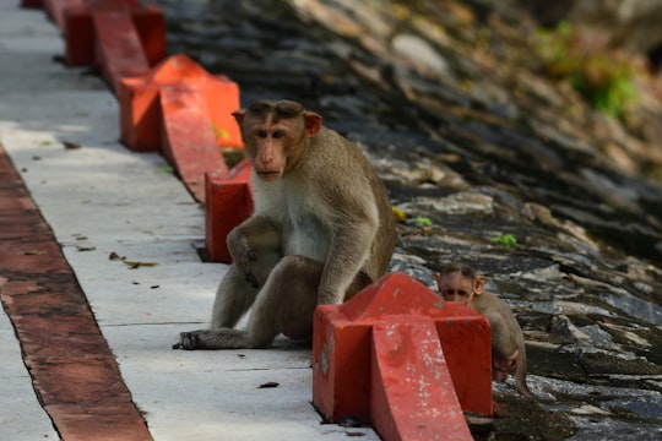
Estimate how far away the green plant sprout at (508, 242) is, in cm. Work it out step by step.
Opposite edges: (494, 235), (521, 247)
Physical size ≈ 16.9 cm
Apparent size = sqrt((521 - 494)^2 + (247 - 235)^2) = 30 px
Focal length ≈ 3330 px
Depth = focal length * physical size / apparent size = 3330 * 16.9 / 30 = 1875.9 cm
